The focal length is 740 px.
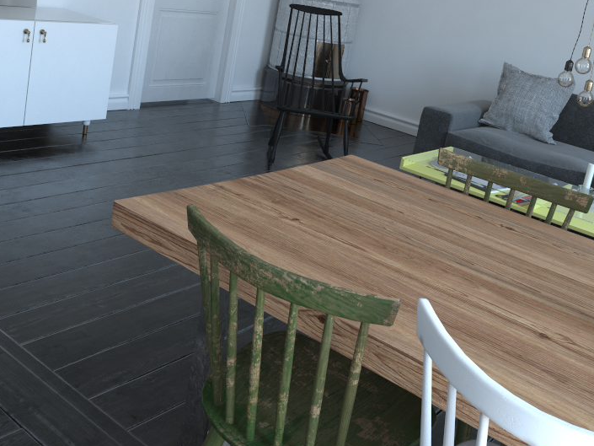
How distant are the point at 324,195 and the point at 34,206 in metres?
1.90

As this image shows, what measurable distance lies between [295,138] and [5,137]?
214 centimetres

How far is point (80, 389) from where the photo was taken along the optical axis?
2253 millimetres

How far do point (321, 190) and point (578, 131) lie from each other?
147 inches

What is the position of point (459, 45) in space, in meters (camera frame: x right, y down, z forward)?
(1.35, -1.46, 6.06)

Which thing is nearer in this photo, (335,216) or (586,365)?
(586,365)

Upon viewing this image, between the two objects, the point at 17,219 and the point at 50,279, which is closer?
the point at 50,279

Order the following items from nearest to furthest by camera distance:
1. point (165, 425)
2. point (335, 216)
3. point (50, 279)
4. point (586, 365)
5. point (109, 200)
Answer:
point (586, 365) < point (335, 216) < point (165, 425) < point (50, 279) < point (109, 200)

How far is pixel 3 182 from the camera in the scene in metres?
3.65

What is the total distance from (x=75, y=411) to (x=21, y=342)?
1.28 ft

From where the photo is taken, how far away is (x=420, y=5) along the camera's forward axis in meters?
6.19

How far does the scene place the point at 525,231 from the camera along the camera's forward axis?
2.05 m

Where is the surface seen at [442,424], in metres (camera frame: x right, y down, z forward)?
(0.45, 0.61, 2.46)

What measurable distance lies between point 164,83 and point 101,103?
1294 mm

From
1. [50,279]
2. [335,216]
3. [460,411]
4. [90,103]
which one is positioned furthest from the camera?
[90,103]

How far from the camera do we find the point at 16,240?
3.07m

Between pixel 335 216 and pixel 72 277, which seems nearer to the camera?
pixel 335 216

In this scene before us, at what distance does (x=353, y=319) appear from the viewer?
124cm

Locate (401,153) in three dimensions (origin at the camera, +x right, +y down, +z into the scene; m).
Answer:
(0.81, -0.54, 5.77)

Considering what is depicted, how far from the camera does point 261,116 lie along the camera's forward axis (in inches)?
239

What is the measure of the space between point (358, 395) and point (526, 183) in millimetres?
912

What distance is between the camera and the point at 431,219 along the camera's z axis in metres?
2.00

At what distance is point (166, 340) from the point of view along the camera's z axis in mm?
2590
